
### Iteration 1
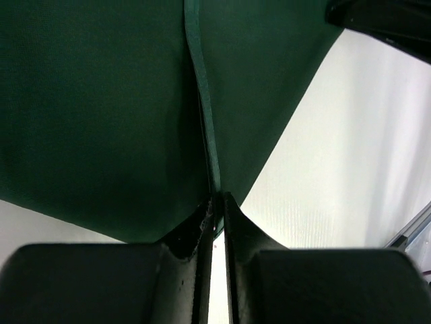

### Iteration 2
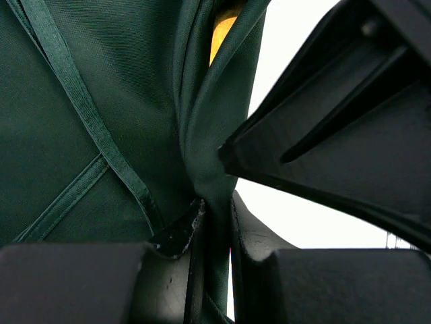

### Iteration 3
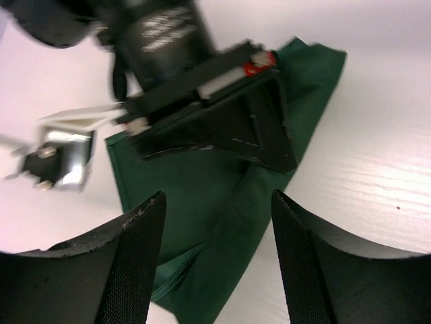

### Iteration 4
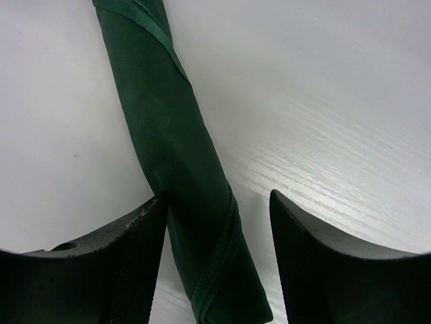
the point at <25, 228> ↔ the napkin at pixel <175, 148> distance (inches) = 4.3
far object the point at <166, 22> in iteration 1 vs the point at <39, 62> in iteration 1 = point at <166, 22> in iteration 1
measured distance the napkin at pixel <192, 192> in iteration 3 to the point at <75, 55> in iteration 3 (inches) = 10.5
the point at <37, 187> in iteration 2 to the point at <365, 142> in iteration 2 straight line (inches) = 5.2
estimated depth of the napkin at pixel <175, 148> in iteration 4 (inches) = 5.8
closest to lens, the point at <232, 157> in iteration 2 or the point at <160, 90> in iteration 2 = point at <232, 157> in iteration 2
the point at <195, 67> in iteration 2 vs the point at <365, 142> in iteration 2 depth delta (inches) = 1.7
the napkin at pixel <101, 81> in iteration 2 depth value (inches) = 4.7
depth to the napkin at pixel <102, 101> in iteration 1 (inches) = 4.6
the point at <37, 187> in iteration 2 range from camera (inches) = 4.5
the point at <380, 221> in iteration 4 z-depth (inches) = 6.6
